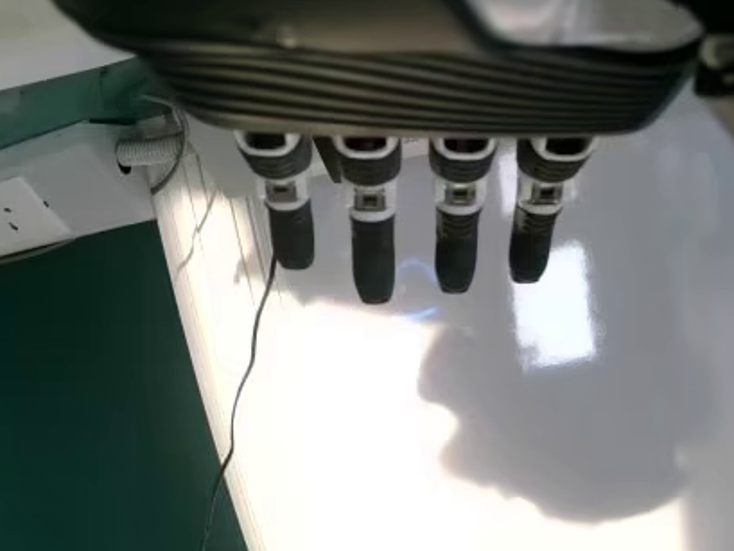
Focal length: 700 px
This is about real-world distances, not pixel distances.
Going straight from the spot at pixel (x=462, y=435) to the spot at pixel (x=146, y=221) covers 350mm.
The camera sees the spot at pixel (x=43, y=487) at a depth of 728mm.
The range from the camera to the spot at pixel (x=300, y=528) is 660mm.
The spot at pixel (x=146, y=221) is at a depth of 637mm.
